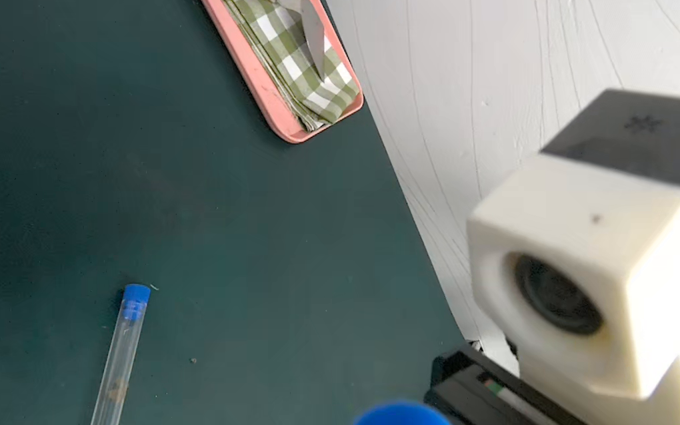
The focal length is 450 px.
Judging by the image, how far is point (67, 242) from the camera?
12.09 inches

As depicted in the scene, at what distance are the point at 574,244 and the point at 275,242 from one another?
1.285 ft

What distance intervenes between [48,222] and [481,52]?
538 mm

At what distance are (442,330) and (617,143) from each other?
1.973 ft

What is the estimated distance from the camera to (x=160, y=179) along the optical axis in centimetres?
37.4

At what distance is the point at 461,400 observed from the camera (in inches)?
4.96

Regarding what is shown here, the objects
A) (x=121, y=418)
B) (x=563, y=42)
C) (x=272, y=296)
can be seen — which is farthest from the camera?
(x=563, y=42)

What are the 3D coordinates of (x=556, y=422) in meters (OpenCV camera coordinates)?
(0.059, 0.053, 0.113)

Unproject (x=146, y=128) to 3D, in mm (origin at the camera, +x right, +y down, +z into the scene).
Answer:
(-150, -61, 379)

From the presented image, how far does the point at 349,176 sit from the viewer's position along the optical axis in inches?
22.90

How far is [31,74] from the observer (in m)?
0.326

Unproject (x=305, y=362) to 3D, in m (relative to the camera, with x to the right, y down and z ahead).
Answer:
(-0.030, 0.133, 0.423)

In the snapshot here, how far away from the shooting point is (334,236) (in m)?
0.519

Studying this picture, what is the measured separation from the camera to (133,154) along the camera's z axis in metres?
0.363

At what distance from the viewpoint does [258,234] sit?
431 millimetres

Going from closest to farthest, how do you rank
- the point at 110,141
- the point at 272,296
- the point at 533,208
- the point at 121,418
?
the point at 533,208 < the point at 121,418 < the point at 110,141 < the point at 272,296

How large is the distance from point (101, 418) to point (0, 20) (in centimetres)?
24.8

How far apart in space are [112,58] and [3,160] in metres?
0.118

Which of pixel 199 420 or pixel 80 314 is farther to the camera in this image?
pixel 199 420

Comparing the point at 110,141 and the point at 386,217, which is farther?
the point at 386,217

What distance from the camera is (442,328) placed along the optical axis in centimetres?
64.4

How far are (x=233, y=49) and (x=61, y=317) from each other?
11.24 inches

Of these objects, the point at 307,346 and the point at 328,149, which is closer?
the point at 307,346
